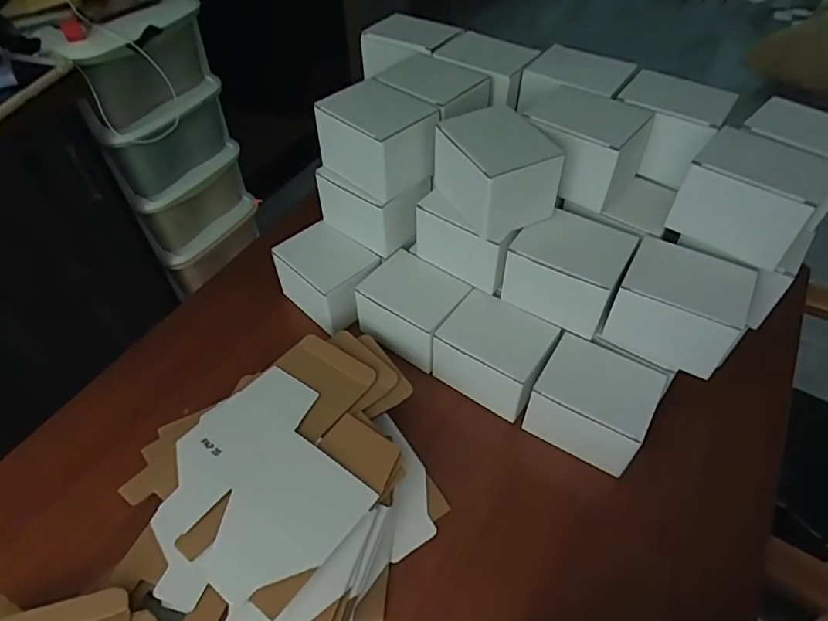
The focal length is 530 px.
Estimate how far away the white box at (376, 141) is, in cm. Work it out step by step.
Edges: (315, 119), (439, 119)
Physical size ~ 14.7 cm
Size in pixels = 439 - 315 = 124 px
Distance from the camera = focal length * physical size / size in pixels = 530 * 14.7 / 124 = 62.8 cm
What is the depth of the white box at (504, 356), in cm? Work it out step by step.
Edges: (436, 330), (536, 380)
Physical size ~ 13.1 cm
Size in pixels = sqrt((536 - 436)**2 + (380 - 330)**2) = 112 px
Distance from the camera = focal length * physical size / size in pixels = 530 * 13.1 / 112 = 62.0 cm
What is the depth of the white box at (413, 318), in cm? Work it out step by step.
Edges: (400, 250), (429, 372)
Physical size ~ 15.8 cm
Size in pixels = sqrt((429 - 400)**2 + (372 - 250)**2) = 125 px
Distance from the camera = focal length * physical size / size in pixels = 530 * 15.8 / 125 = 67.0 cm
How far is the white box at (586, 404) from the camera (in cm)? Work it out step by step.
Edges: (539, 375), (648, 429)
Physical size ~ 13.1 cm
Size in pixels = sqrt((648 - 539)**2 + (429 - 375)**2) = 122 px
Distance from the camera = focal length * physical size / size in pixels = 530 * 13.1 / 122 = 56.9 cm
